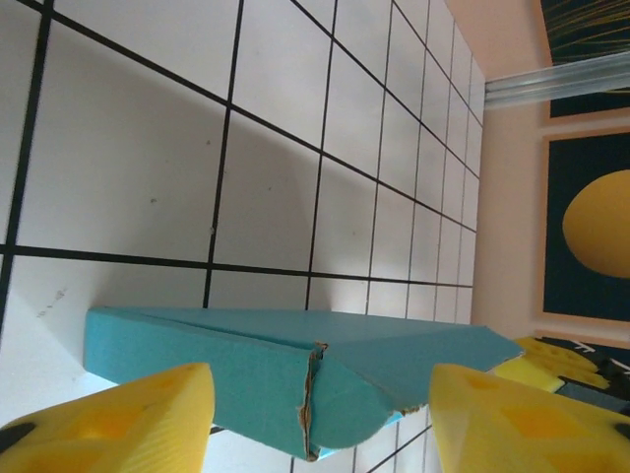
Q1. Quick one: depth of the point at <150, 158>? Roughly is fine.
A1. 200 mm

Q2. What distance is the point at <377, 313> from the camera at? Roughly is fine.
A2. 409 mm

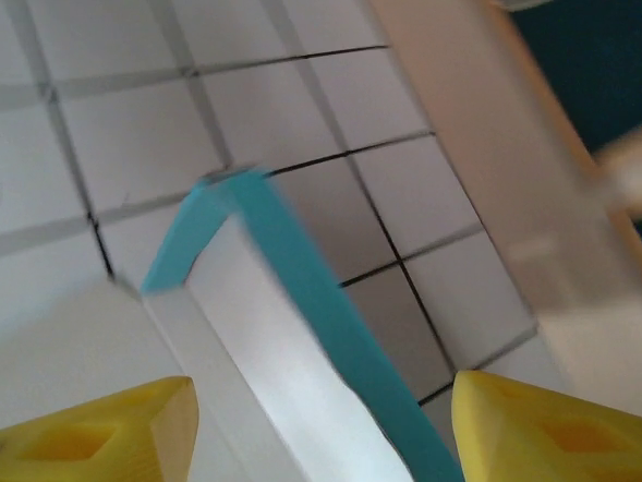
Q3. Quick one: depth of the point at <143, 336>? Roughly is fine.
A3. 261 mm

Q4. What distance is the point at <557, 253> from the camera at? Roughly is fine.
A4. 334 mm

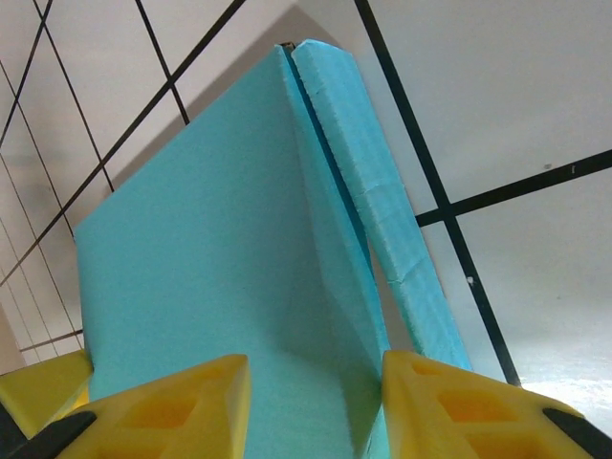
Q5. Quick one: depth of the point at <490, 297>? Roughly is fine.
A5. 113 mm

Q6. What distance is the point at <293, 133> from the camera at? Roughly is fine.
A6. 116 mm

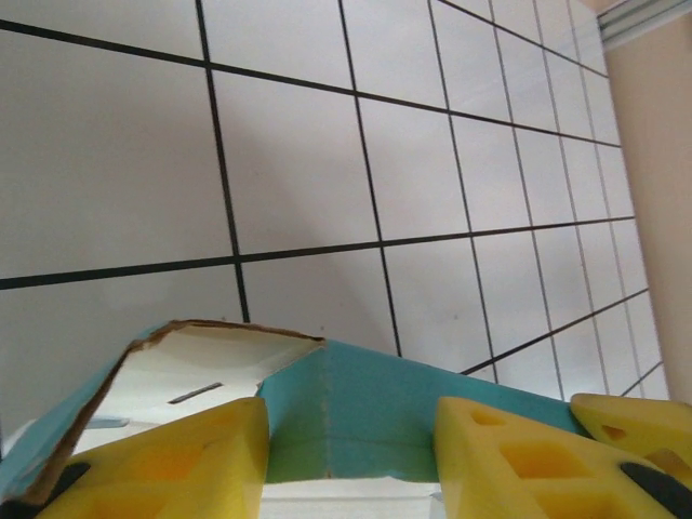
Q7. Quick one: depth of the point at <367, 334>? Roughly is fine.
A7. 258 mm

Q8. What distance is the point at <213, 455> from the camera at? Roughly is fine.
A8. 66 mm

